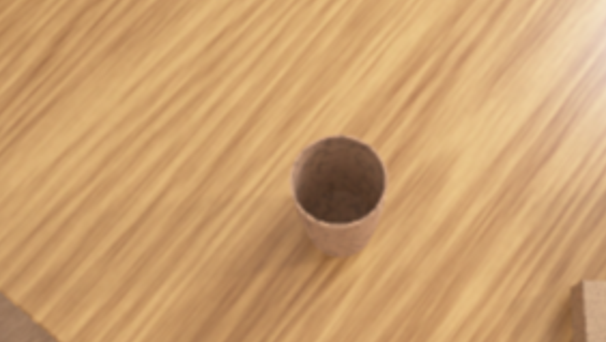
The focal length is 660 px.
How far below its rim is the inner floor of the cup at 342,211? 2.8 inches.
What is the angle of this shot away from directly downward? 22°.
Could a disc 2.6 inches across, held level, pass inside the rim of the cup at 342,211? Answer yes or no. No.
